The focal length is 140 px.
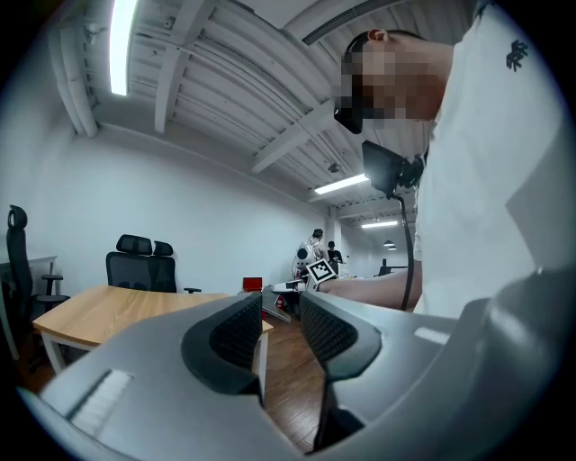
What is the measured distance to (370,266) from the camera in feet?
11.09

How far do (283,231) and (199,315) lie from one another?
7.444ft

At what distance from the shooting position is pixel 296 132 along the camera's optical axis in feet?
4.38

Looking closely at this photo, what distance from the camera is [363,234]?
3610mm

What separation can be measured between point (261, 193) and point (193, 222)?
42.54 inches

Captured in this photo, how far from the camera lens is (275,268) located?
7.159 ft

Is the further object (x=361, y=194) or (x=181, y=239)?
(x=361, y=194)

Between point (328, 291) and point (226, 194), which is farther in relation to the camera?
point (226, 194)

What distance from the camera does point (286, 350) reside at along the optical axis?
3.722 ft

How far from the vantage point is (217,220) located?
165.4 cm

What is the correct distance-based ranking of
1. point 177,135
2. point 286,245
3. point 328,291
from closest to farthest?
point 328,291
point 177,135
point 286,245

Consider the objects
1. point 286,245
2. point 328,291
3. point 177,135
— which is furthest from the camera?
point 286,245

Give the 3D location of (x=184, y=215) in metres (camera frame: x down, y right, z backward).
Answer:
(-0.148, -1.230, -1.391)

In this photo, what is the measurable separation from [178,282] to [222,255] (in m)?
0.64

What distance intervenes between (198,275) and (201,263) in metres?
0.15

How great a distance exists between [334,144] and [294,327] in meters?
2.60

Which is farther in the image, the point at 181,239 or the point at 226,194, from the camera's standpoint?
the point at 226,194

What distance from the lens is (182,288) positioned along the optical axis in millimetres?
1301

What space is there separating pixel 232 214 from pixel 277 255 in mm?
966

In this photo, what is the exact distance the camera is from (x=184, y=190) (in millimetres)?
1392

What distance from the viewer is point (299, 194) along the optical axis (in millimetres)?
2616

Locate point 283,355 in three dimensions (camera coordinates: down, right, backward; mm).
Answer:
(1256, -45, -1056)

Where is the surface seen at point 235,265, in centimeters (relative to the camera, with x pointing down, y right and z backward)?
(51.0, -73.0, -176.8)
